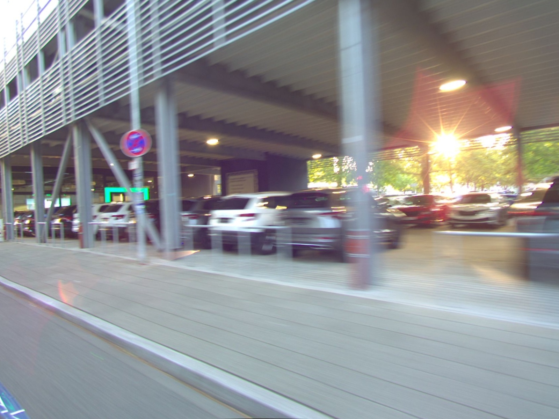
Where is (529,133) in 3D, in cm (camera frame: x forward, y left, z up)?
(2131, -1483, 437)

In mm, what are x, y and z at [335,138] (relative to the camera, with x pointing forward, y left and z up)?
(22378, -3571, 4380)

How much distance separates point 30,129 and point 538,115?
963 inches

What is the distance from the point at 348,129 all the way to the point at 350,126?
0.20 feet

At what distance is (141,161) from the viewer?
24.5 meters

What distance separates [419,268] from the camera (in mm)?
6613

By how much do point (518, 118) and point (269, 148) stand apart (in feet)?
47.9

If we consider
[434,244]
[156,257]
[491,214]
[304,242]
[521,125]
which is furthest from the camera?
[521,125]

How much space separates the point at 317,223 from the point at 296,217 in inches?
20.6

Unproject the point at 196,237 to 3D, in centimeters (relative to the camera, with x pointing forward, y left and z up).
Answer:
(1009, 243, -80)

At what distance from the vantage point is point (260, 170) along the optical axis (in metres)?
27.5

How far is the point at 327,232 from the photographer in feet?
23.1

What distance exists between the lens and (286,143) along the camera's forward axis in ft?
68.0

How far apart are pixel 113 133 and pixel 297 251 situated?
45.8ft

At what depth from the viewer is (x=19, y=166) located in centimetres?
2304

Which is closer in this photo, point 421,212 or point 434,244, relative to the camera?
point 434,244

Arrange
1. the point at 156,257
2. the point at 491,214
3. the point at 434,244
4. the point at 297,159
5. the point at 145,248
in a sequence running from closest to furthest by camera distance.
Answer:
1. the point at 156,257
2. the point at 434,244
3. the point at 145,248
4. the point at 491,214
5. the point at 297,159

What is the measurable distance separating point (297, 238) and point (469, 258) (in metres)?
3.67

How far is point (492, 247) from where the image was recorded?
8.88 metres

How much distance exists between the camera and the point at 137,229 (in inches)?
456

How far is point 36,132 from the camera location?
14677 millimetres

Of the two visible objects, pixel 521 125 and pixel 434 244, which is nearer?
pixel 434 244

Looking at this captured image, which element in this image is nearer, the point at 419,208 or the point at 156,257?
the point at 156,257
